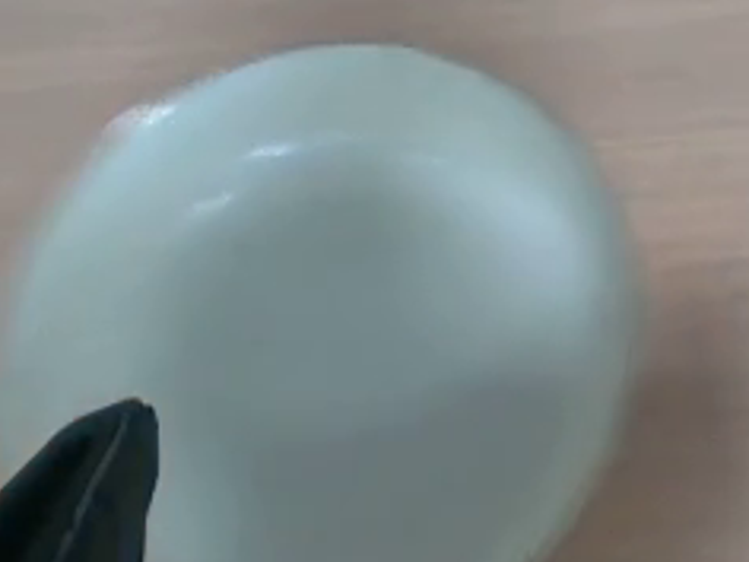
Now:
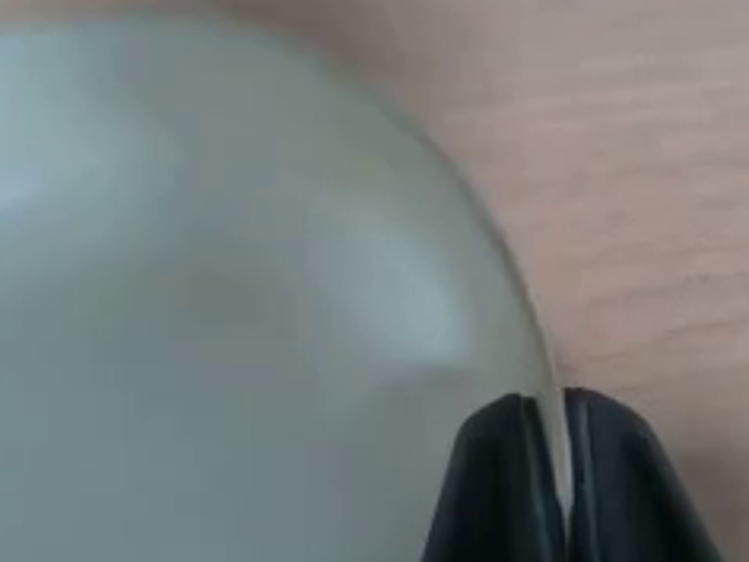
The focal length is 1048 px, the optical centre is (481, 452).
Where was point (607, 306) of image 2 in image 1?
[670, 278]
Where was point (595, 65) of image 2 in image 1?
[678, 113]
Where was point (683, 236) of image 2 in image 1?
[728, 234]
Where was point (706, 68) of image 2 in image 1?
out of view
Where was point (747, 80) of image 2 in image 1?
out of view
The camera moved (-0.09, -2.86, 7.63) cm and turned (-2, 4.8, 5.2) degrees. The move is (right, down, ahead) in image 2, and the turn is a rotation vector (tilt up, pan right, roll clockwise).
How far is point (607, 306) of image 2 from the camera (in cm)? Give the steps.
In image 1: (670, 278)
Lens distortion: small
With the camera's turn undone = (670, 278) rotated by (2, -4.8, -5.2) degrees = (564, 230)
Shift in y = 230 − 306 = -76 px
Pixels from centre = 230 − 452 = -222 px
Depth = (focal length × move down − pixels from centre × move ahead) ÷ shift = (1048 × (-2.86) − (-222) × 7.63) ÷ (-76) = (-2997.28 − (-1693.86)) ÷ (-76) = -1303.42 ÷ (-76) = 17.2 cm
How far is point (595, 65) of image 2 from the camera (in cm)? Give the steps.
In image 1: (678, 113)
Lens distortion: small
With the camera's turn undone = (678, 113) rotated by (2, -4.8, -5.2) degrees = (557, 64)
Shift in x = 557 − 595 = -38 px
Pixels from centre = 557 − 481 = 76 px
Depth = (focal length × move right − pixels from centre × move ahead) ÷ shift = (1048 × (-0.09) − 76 × 7.63) ÷ (-38) = (-94.32 − 579.88) ÷ (-38) = -674.2 ÷ (-38) = 17.7 cm
